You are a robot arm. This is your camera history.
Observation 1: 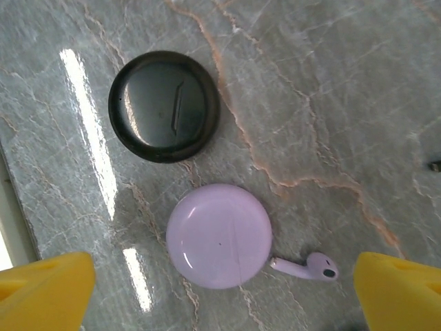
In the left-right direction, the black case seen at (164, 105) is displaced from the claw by 1 inch left.
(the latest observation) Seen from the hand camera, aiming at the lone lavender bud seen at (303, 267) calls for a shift down.
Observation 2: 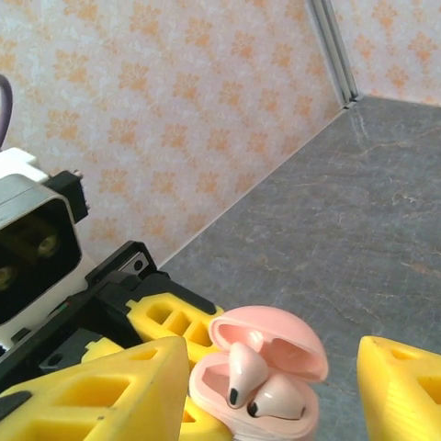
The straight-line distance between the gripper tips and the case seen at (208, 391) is 2 inches.
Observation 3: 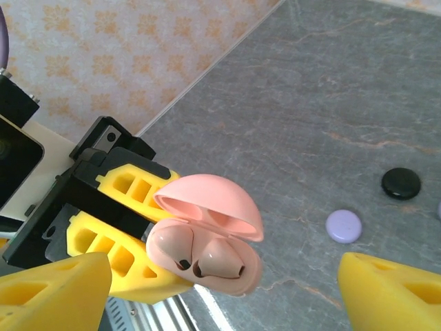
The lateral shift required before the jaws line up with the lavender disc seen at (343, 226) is 7 inches right.
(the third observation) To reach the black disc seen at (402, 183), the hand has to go right.
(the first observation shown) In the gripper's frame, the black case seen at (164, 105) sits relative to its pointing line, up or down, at 2 inches up.
